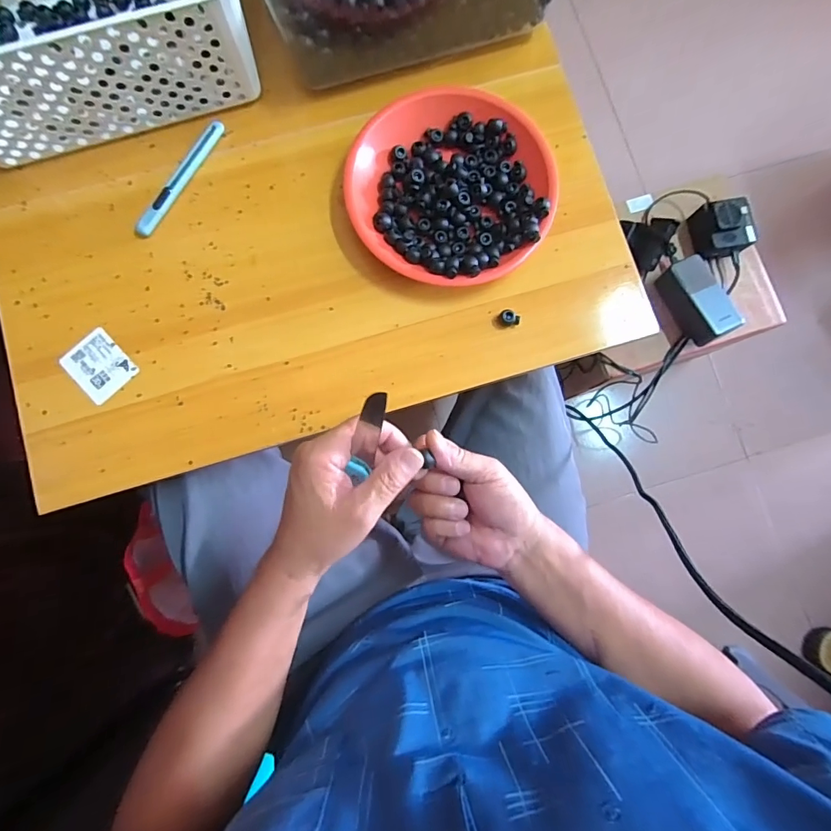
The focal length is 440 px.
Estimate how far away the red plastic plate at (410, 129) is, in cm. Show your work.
Opposite edges: (343, 186), (559, 188)
True size ~ 20.9 cm
Size in the image = sqrt((559 - 343)**2 + (188 - 186)**2) = 216 px
Depth = focal length * true size / size in the image = 440 * 20.9 / 216 = 42.6 cm
